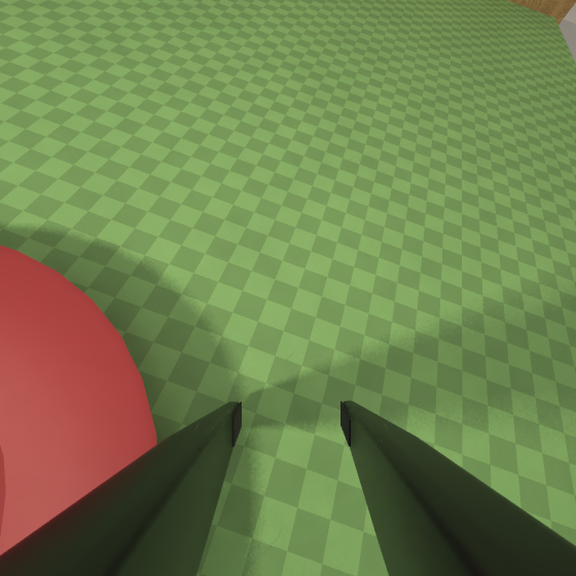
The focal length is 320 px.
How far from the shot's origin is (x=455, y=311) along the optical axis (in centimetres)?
17.5

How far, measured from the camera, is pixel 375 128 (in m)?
0.252

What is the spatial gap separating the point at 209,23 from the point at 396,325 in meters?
0.317

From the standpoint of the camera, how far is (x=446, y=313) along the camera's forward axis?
6.81 inches

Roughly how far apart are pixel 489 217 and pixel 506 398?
0.128 metres

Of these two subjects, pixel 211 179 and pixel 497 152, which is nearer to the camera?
pixel 211 179

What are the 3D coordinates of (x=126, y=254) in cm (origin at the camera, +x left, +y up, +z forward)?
(7.9, 1.6, 15.5)

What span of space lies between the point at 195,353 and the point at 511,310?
17.6 cm

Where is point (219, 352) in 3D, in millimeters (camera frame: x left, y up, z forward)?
(30, -28, 139)

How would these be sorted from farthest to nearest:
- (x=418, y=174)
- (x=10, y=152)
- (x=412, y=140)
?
(x=412, y=140)
(x=418, y=174)
(x=10, y=152)

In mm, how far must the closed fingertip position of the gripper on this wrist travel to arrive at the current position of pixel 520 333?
139

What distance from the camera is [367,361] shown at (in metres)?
0.150

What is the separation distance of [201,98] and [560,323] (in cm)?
27.6

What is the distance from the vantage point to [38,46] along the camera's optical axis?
225 millimetres

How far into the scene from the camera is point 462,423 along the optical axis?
14.3 cm

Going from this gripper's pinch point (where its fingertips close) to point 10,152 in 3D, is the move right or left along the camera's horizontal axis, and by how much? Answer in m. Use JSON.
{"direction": "left", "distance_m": 0.153}

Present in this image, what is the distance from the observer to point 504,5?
49.3 centimetres

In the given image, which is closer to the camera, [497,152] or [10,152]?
[10,152]

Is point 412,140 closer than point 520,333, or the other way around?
point 520,333

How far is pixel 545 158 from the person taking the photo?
277mm

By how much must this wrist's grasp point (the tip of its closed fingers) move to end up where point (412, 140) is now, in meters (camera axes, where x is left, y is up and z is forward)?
(-0.099, 0.168, 0.128)

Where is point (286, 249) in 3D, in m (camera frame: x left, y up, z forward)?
(0.001, 0.021, 0.175)

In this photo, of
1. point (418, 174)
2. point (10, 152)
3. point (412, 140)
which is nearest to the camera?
point (10, 152)

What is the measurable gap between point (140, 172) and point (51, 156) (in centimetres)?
4.7

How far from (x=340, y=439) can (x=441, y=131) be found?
0.263 metres

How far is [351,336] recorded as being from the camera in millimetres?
155
